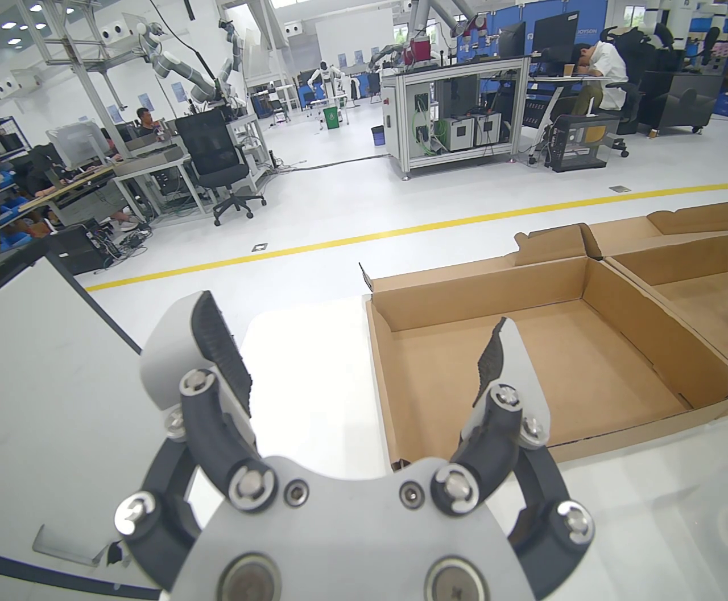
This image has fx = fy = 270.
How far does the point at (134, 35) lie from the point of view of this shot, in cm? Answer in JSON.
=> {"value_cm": 268.7}
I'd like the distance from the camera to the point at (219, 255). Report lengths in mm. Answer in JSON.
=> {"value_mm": 2320}
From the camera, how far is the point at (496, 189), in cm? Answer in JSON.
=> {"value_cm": 235.1}
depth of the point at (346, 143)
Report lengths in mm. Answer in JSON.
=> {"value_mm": 4303}
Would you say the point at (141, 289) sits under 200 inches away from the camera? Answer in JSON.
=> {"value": true}
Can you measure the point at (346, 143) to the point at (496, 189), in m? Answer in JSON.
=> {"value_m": 2.863}
